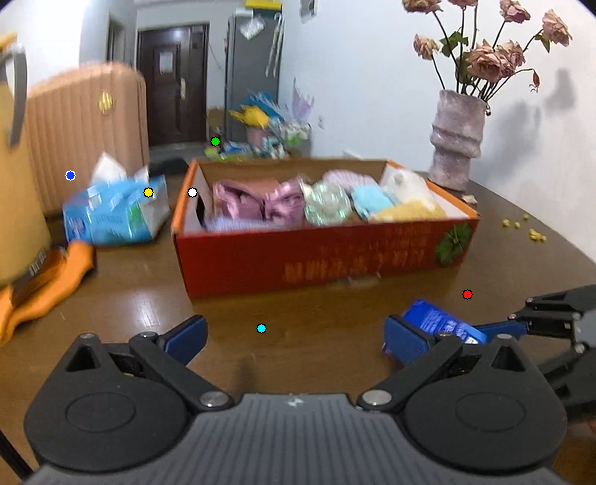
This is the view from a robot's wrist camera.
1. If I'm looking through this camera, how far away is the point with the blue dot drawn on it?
about 323 millimetres
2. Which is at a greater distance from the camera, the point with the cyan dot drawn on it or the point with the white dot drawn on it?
the point with the white dot drawn on it
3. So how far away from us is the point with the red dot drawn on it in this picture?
about 267 millimetres
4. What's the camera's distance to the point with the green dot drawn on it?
about 3703 millimetres
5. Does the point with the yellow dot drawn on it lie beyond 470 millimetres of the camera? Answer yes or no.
no
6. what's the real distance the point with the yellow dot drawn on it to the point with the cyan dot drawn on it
about 222 millimetres
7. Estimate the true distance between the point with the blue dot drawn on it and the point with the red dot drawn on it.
about 579 millimetres
